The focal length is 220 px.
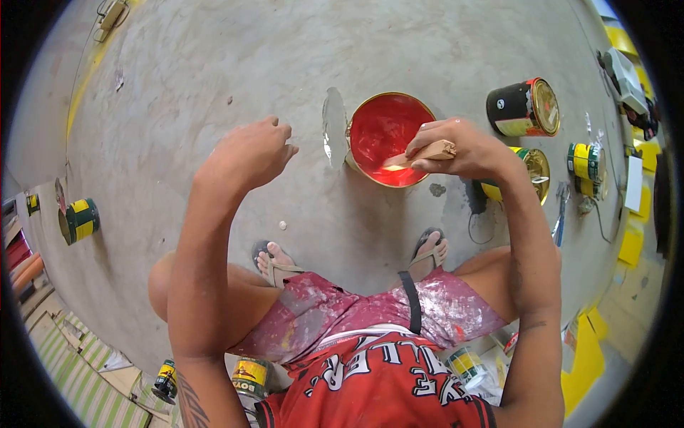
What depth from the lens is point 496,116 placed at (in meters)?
0.486

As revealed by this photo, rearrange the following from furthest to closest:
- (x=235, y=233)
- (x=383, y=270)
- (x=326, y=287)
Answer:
(x=383, y=270) > (x=235, y=233) > (x=326, y=287)

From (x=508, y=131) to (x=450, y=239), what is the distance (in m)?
0.388

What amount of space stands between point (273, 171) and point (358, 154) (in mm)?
249

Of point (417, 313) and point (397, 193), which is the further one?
point (397, 193)

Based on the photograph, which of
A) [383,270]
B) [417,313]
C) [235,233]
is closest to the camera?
[417,313]

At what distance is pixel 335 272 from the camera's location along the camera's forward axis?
601 mm

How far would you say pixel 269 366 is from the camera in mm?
671

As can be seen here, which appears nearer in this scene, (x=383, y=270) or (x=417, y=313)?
(x=417, y=313)

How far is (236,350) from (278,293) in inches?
5.11

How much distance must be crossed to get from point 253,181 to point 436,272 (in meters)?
0.428

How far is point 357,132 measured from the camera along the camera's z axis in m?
0.433

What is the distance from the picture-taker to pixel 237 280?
0.304 m

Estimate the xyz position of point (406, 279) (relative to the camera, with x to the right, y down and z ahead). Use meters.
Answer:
(0.146, 0.159, 0.435)

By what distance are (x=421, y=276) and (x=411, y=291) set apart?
17.8 cm

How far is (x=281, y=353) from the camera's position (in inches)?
12.39

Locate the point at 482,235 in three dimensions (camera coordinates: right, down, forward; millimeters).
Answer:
(484, 102, 615)

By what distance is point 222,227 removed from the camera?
0.189m

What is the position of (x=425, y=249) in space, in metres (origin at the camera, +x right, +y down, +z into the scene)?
(0.241, 0.124, 0.567)

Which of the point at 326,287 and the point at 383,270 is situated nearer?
the point at 326,287

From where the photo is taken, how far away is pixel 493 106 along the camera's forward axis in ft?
1.569

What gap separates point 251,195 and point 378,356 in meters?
0.472

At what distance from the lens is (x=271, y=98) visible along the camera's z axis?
1.594 feet
